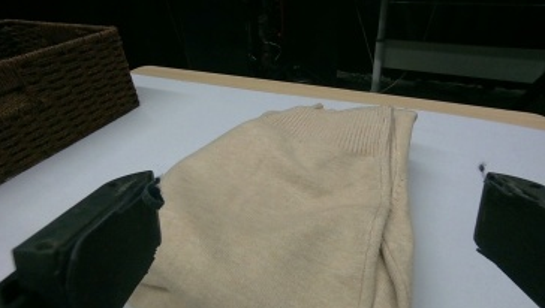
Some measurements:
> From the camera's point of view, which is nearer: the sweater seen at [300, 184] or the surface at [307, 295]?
The surface at [307, 295].
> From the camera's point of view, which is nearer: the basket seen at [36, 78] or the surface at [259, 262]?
The surface at [259, 262].
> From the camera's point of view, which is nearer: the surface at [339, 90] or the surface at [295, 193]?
The surface at [295, 193].
